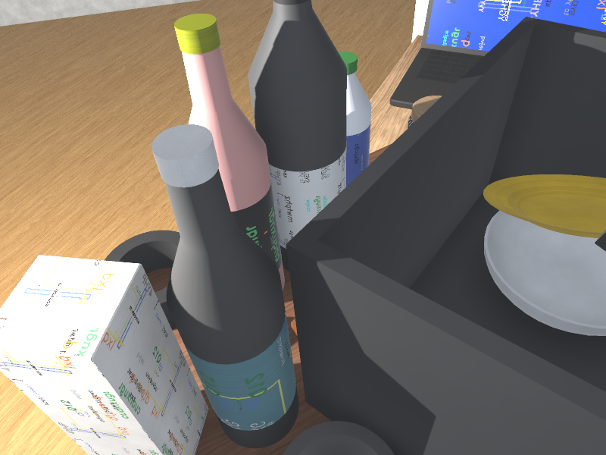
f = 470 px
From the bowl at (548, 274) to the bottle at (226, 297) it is 404mm.
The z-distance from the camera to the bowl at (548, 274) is 526mm.
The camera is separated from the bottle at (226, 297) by 279mm.
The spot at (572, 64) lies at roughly 489mm from the camera.
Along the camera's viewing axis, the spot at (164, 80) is 2463mm out.
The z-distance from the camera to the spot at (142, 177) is 1895mm.
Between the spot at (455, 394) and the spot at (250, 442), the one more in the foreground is the spot at (455, 394).
